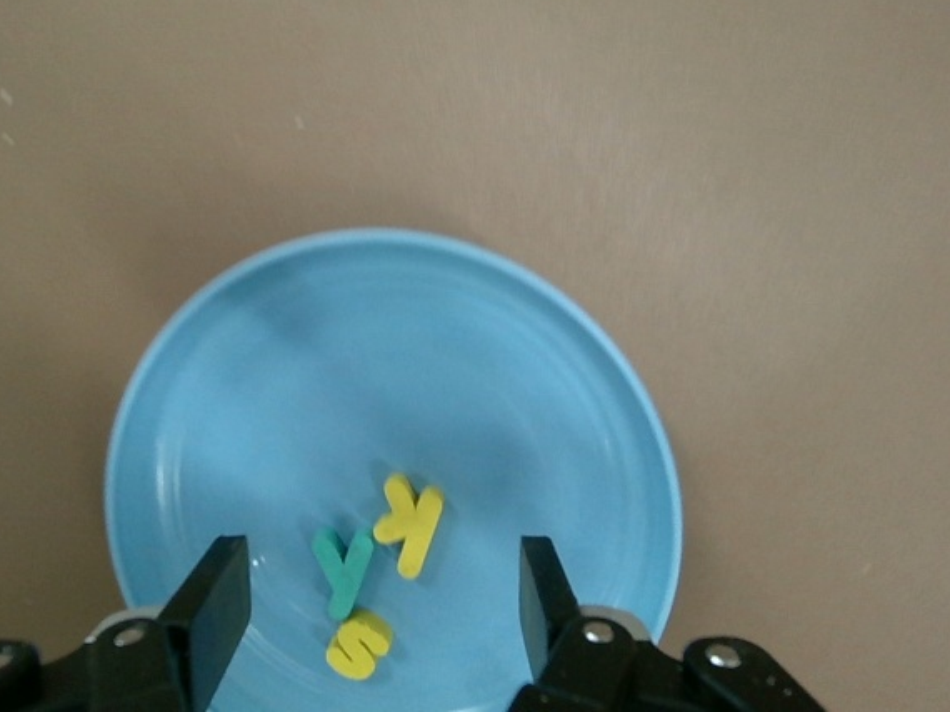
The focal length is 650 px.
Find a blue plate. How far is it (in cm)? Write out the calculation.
Pixel: (345, 361)
Opposite edges: (107, 471), (674, 471)
Apparent size = 674 − 107 = 567 px
Actual size ≈ 19.1 cm
Distance from the camera = focal length × actual size / apparent size = 650 × 19.1 / 567 = 21.9 cm
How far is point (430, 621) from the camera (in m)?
0.241
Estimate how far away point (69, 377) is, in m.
0.254
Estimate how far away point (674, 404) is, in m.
0.229
